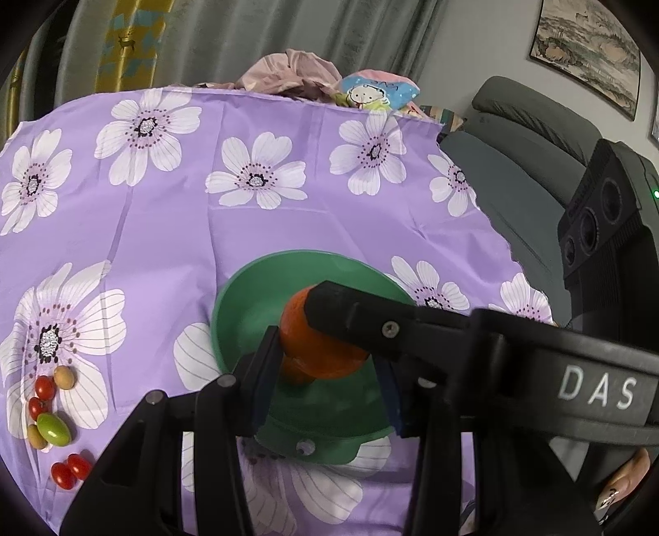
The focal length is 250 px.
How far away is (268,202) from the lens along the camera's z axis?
0.48 meters

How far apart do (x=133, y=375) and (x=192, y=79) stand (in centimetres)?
98.0

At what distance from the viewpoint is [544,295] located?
453 mm

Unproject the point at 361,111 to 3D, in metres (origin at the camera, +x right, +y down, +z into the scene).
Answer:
(0.078, -0.401, 0.545)

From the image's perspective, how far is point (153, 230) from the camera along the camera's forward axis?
0.33m

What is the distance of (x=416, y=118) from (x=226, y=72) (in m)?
0.72

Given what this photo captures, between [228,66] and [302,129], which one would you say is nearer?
[302,129]

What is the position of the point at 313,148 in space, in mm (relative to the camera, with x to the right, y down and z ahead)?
(-44, -303, 578)

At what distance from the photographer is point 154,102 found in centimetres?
36.1

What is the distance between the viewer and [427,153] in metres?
0.65

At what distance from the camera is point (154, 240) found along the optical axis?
30.7cm

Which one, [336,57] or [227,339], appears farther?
[336,57]

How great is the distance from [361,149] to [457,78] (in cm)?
89.6

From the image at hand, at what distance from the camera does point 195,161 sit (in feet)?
1.47

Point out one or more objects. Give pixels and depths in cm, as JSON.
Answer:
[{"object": "purple cloth", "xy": [173, 256], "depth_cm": 28.4}]

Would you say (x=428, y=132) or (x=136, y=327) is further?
(x=428, y=132)

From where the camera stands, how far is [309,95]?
1.702 feet

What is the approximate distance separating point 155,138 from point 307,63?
15.07 inches
